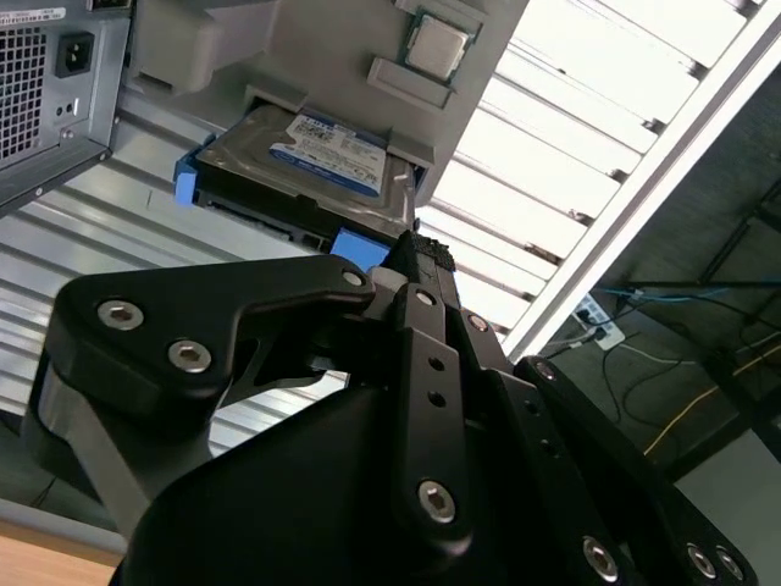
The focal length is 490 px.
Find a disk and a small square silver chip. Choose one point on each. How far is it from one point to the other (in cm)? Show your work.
Disk: pixel (325, 151), depth ≈ 26.7 cm
Small square silver chip: pixel (436, 45), depth ≈ 30.1 cm
Difference across the image ≈ 10.0 cm
Depth difference = 30.1 - 26.7 = 3.4 cm
Straight-line distance = √(difference across the image² + depth difference²) = √(10.0² + 3.4²) = 10.6 cm
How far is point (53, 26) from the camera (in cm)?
26.2
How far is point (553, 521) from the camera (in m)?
0.067
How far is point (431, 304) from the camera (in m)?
0.123
